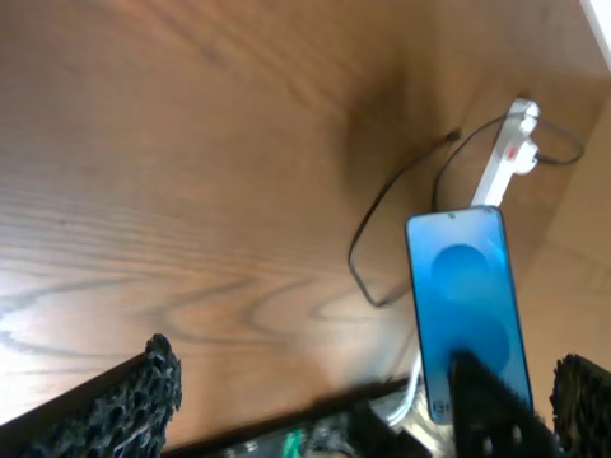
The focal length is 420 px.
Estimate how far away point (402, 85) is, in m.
0.471
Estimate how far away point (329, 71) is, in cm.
39.2
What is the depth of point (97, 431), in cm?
7.4
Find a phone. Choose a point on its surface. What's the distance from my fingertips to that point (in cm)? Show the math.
Where the fingertips would meet: pixel (364, 375), depth ≈ 9.5 cm
Phone: pixel (469, 319), depth ≈ 30.4 cm
Forward = object depth - fingertip depth = 30.4 - 9.5 = 20.9 cm
Right of the fingertips ≈ 7.5 cm
Down from the fingertips ≈ 3.3 cm
Total distance = √(forward² + right² + down²) = √(20.9² + 7.5² + 3.3²) = 22.4 cm
